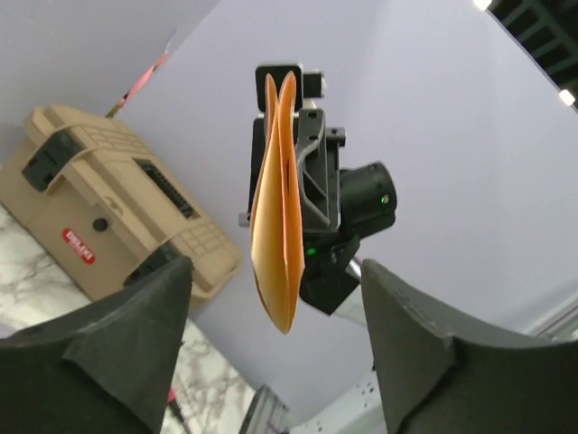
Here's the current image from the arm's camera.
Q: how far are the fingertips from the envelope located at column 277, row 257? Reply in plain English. Approximately 0.4 in.
